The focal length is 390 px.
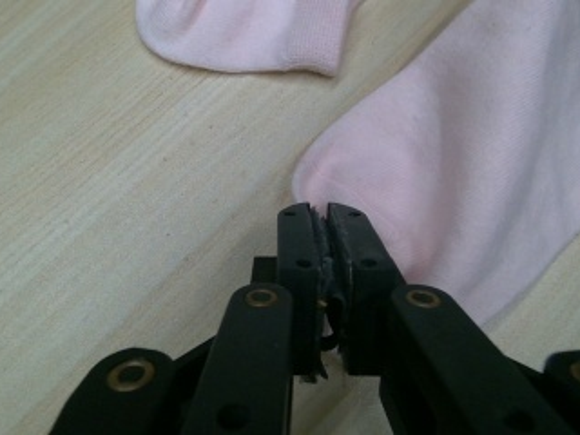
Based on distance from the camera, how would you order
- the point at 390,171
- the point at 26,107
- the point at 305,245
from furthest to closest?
the point at 26,107 → the point at 390,171 → the point at 305,245

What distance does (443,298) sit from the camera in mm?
70

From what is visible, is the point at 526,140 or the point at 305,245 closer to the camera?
the point at 305,245

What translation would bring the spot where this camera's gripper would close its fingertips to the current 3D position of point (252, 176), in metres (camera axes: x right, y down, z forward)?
(-0.019, -0.020, 0.006)

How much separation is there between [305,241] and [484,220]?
0.056 meters

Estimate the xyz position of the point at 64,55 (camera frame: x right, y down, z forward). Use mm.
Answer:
(-75, -54, 129)

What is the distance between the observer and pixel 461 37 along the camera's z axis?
12.2 centimetres

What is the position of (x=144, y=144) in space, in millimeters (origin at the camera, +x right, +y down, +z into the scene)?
(-46, -23, 122)

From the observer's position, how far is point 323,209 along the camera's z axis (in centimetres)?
10.0

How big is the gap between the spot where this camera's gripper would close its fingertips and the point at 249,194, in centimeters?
2.5

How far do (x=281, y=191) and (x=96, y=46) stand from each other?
8.0 centimetres

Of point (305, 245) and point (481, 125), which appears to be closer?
point (305, 245)

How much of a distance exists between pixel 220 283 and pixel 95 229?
0.134 ft

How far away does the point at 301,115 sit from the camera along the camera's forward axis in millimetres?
125

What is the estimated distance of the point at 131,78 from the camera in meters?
0.127

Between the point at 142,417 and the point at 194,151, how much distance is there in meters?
0.086

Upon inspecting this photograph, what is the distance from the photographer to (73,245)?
4.49 inches

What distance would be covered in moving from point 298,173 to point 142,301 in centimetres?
5.8

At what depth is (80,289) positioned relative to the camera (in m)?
0.111

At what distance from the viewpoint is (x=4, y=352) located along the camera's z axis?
10.7cm

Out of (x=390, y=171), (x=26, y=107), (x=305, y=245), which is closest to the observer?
(x=305, y=245)

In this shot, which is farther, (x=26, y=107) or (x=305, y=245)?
(x=26, y=107)

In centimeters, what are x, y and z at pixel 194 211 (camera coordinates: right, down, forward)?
(-2.8, -0.2, 11.7)

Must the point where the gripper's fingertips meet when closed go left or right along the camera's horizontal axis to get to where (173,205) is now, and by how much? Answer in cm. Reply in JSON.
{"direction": "left", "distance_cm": 4.3}

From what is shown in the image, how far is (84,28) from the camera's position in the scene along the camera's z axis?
132 mm

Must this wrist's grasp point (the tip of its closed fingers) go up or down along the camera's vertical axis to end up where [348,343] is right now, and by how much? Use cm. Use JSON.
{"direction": "down", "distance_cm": 1.7}
